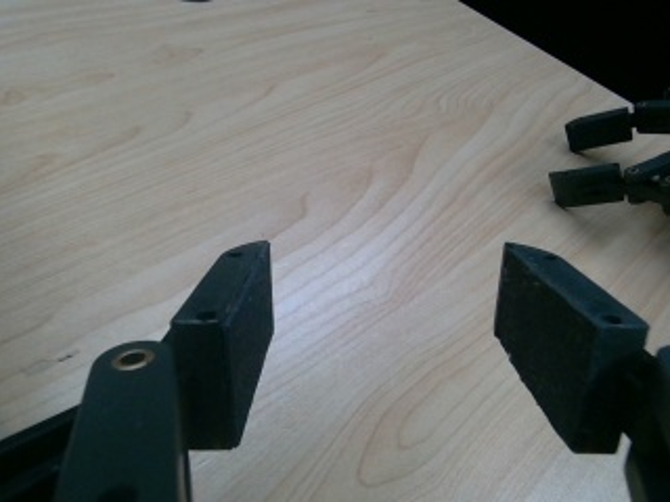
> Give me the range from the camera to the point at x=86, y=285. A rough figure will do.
0.20m from the camera.
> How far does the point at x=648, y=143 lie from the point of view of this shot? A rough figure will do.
Approximately 0.35m.
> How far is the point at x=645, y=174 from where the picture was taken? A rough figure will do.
It's about 0.24m away.
